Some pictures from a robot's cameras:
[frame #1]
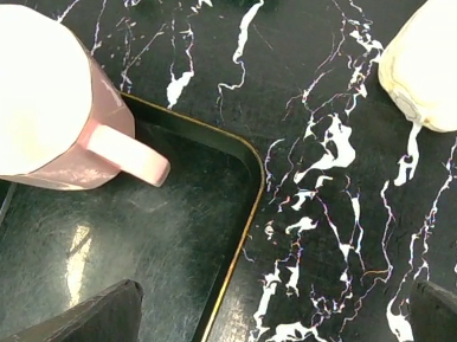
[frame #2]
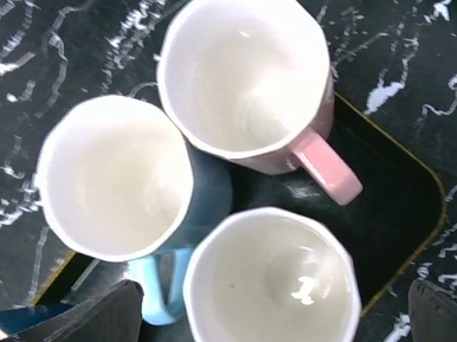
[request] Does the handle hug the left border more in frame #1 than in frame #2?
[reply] Yes
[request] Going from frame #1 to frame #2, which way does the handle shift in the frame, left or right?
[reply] Right
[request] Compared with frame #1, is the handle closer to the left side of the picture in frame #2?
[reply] No
